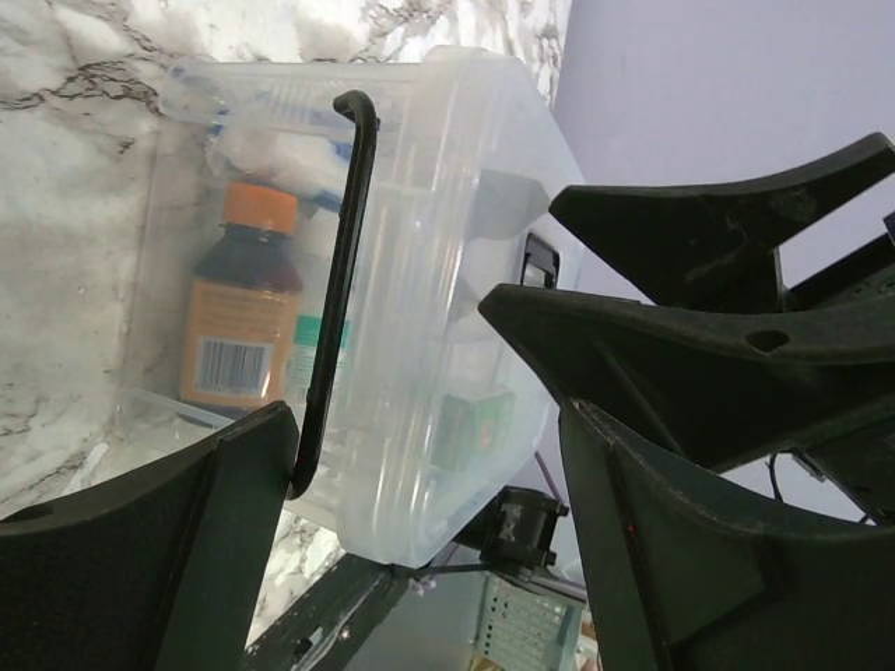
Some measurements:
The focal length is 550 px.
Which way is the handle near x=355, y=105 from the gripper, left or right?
left

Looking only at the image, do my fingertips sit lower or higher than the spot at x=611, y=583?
higher

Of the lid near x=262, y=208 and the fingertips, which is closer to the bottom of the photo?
the fingertips

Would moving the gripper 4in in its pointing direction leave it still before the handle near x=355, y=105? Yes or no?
no

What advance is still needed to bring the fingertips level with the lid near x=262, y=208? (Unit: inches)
4.0in

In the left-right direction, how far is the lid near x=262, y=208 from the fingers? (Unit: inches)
left 2.7in

